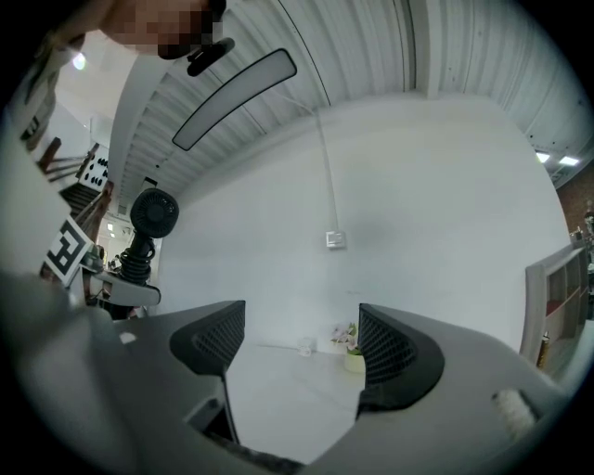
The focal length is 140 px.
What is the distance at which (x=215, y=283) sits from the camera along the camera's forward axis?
973mm

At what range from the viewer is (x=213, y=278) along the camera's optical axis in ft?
3.29

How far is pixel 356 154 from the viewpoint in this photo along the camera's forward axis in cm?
75.8

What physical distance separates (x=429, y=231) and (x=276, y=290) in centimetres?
83.8

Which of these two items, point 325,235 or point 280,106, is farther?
point 280,106

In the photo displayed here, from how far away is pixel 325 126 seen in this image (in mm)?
930

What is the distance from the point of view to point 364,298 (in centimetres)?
56.4

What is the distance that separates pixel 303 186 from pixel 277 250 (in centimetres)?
42.5

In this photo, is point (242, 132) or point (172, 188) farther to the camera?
point (172, 188)

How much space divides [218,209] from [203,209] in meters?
0.32

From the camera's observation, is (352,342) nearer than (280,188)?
Yes

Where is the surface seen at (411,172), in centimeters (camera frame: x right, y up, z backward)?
(60.9, 33.3, -59.7)

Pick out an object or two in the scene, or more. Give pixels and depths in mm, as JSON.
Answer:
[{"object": "flower pot", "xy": [354, 358], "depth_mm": 411}]

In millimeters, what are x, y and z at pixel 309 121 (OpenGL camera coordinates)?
(95, 970, -1022)

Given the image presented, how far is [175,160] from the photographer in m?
1.34

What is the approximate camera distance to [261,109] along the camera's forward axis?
0.97 metres

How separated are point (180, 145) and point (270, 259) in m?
1.24

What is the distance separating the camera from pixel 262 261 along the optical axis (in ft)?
2.75
